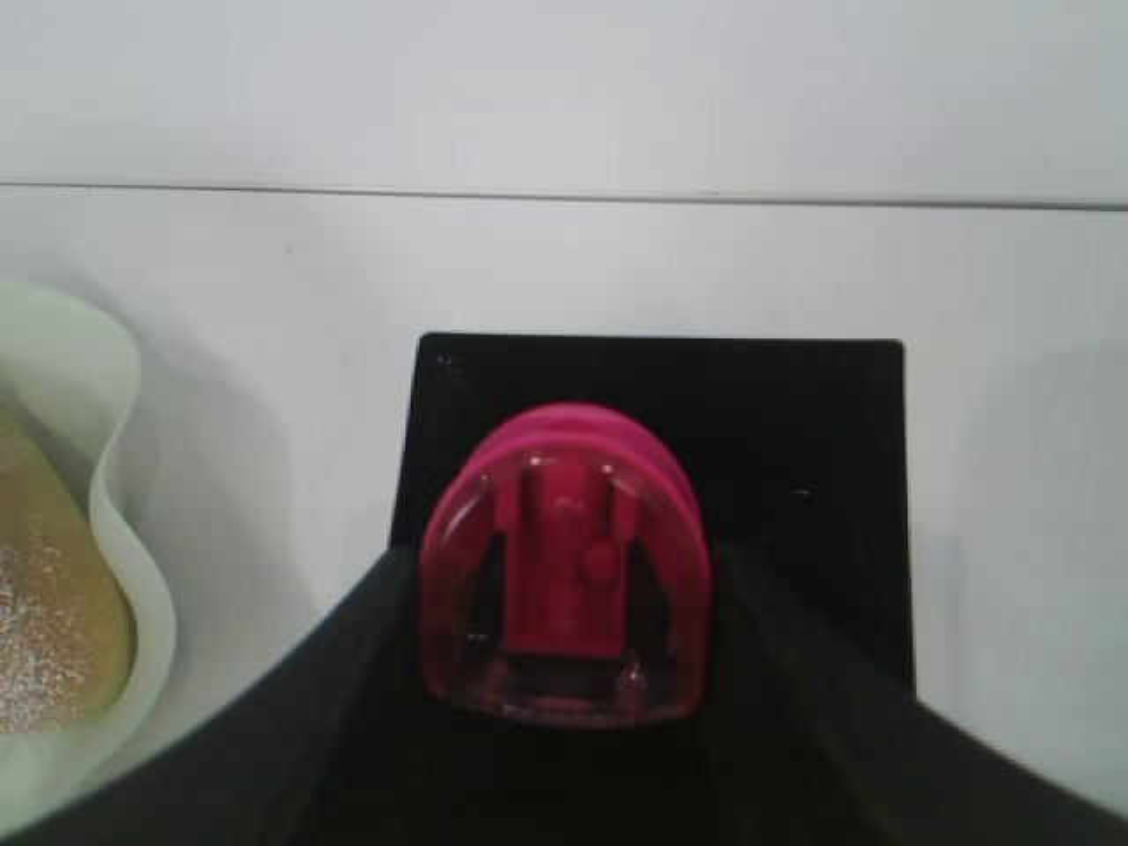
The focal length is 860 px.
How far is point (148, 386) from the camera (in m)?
0.264
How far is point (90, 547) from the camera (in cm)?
21.8
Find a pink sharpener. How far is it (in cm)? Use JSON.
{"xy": [564, 564], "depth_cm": 10.7}
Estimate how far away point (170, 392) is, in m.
0.262
